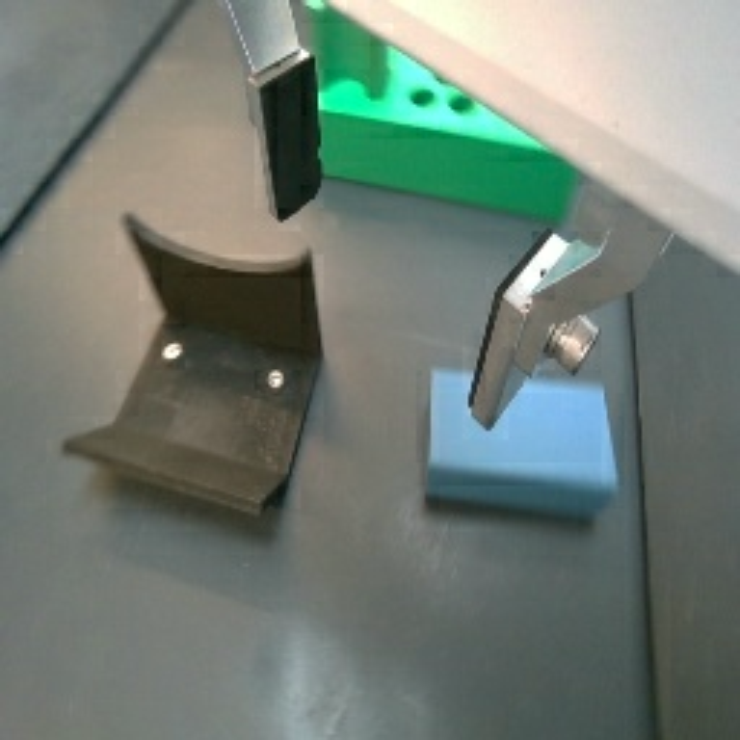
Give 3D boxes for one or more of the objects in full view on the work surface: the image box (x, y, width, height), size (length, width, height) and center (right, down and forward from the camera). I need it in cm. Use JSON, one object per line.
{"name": "black bracket", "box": [64, 217, 257, 298], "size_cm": [11.8, 10.4, 6.2], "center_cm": [-10.1, 0.6, 27.0]}

